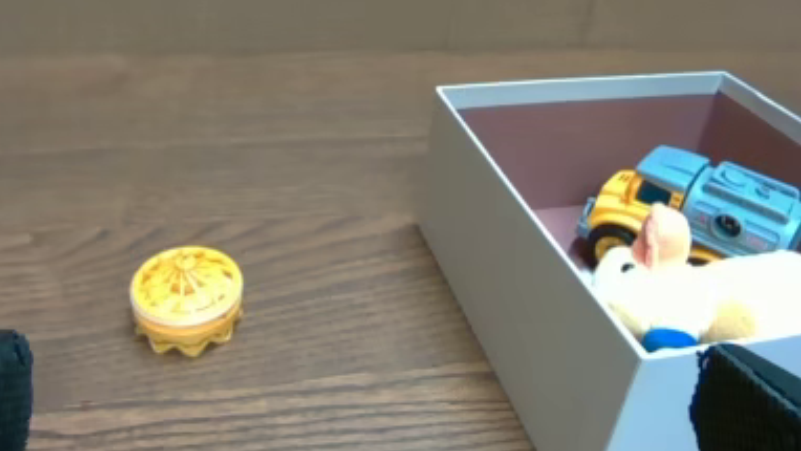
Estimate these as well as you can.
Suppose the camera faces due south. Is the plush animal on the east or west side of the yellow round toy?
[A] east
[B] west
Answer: [B]
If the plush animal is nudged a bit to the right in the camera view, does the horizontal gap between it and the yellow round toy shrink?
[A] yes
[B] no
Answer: [B]
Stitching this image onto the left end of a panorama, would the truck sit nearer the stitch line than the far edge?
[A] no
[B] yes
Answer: [B]
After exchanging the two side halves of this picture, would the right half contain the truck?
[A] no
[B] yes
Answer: [A]
